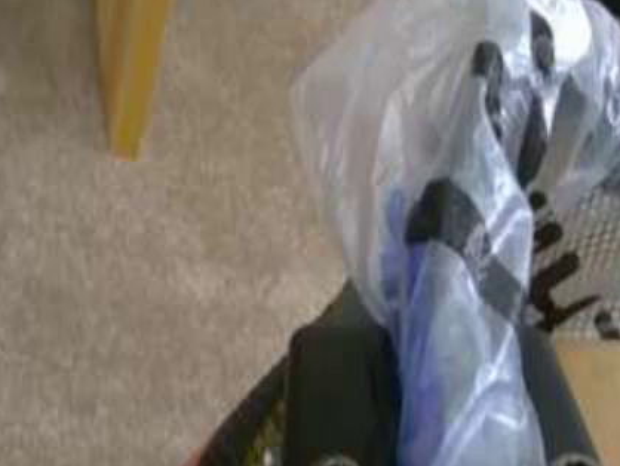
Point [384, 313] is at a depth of 12.1 cm.
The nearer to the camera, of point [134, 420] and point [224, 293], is point [134, 420].
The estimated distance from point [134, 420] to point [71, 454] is 5.0 cm.
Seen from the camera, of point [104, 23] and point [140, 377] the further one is point [104, 23].
